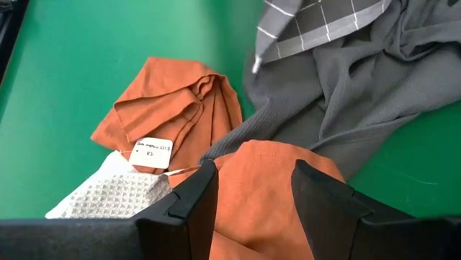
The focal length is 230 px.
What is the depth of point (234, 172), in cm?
19.7
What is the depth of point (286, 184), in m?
0.185
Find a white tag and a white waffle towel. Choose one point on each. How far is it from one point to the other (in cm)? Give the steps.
White tag: pixel (153, 149), depth ≈ 28.5 cm
White waffle towel: pixel (108, 195), depth ≈ 26.2 cm
Gap across the image ≈ 6.6 cm
Depth gap = 28.5 - 26.2 = 2.3 cm
Straight-line distance = √(gap across the image² + depth gap²) = √(6.6² + 2.3²) = 7.0 cm
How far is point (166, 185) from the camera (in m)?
0.254
